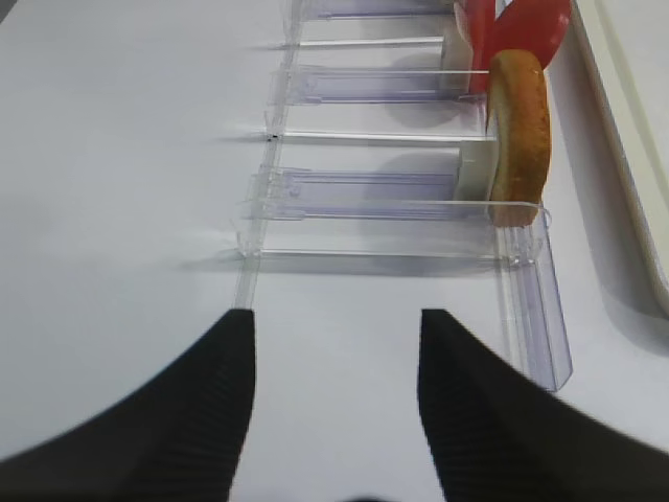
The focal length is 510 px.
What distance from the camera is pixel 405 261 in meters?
0.315

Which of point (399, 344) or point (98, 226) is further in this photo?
point (98, 226)

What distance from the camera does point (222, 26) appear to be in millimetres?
459

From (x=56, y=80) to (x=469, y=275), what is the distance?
36.9 centimetres

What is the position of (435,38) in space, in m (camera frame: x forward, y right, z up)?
(0.437, 0.085, 0.161)

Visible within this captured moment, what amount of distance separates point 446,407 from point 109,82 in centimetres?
41.6

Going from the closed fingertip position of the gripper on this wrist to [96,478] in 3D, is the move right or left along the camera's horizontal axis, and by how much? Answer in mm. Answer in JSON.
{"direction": "left", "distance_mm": 26}

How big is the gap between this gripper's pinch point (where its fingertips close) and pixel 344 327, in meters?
0.174

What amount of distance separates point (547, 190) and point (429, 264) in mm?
103

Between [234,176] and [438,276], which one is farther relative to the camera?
[234,176]

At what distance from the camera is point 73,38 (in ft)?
1.505

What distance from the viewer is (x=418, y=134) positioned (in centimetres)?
37.9

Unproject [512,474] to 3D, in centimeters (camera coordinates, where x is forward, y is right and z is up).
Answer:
(6.8, 2.3, -3.2)

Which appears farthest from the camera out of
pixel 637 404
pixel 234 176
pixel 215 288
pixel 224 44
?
pixel 224 44

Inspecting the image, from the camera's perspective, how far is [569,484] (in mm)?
55

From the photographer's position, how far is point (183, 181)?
363 millimetres

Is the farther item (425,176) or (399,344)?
(425,176)

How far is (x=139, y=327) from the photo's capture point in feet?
0.987

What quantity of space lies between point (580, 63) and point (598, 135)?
7.5cm

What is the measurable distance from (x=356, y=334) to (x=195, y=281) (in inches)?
4.16

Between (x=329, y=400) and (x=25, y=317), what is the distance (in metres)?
0.191

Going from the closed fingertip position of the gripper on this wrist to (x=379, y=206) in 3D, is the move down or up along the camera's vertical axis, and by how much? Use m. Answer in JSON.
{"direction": "up", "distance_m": 0.042}

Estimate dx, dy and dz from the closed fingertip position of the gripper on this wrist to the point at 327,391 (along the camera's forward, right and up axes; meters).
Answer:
(0.151, -0.005, -0.059)

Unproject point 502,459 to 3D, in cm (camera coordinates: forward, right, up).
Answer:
(7.1, 2.3, -3.2)

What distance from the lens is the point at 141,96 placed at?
0.412 metres

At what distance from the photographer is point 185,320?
0.303 meters

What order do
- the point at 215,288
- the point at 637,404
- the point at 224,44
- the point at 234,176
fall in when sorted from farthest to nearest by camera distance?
the point at 224,44
the point at 234,176
the point at 215,288
the point at 637,404
